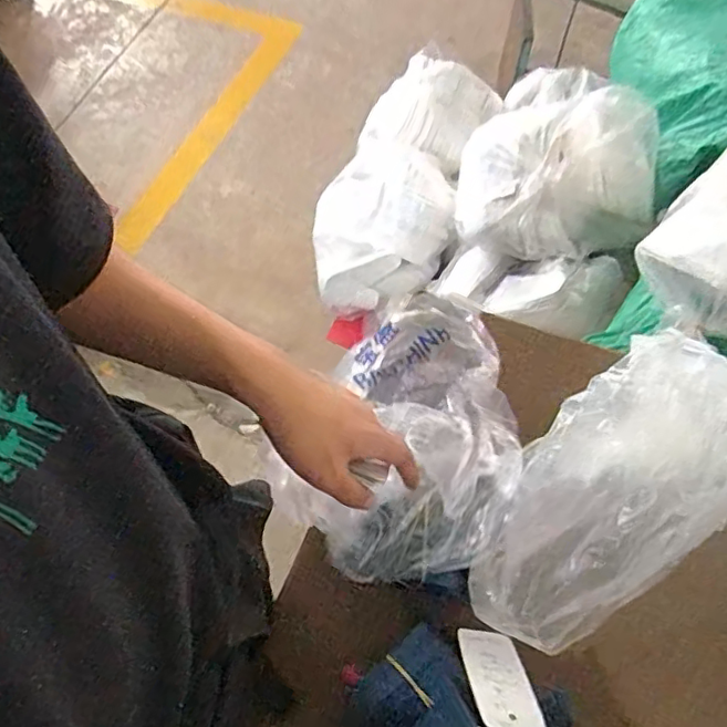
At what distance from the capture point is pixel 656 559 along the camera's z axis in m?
0.517

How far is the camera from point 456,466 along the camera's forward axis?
583mm

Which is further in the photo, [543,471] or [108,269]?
[543,471]

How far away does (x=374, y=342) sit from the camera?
2.253ft

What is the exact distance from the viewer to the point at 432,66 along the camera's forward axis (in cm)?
168.9

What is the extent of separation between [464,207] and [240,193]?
0.772m

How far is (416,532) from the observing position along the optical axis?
1.797 ft

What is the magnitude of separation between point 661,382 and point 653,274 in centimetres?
58.0

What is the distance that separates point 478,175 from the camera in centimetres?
136.0

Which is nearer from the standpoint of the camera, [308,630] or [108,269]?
[108,269]

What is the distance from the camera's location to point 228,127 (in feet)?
6.963

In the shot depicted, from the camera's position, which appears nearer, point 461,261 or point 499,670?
point 499,670

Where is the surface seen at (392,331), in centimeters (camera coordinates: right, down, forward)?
(3.0, -3.2, 68.8)

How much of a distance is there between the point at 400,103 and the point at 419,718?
156.6cm

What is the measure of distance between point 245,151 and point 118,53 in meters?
0.683

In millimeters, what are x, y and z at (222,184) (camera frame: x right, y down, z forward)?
(-409, -514, 1910)

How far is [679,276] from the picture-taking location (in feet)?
3.317

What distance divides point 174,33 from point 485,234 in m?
1.638

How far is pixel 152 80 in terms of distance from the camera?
2192 mm

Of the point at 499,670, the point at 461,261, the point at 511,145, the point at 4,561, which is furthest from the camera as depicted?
the point at 461,261

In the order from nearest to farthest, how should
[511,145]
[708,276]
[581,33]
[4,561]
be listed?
[4,561] → [708,276] → [511,145] → [581,33]

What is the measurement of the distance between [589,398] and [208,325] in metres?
0.319

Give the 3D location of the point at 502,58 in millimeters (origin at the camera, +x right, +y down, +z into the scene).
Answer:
(433, -946, 2129)
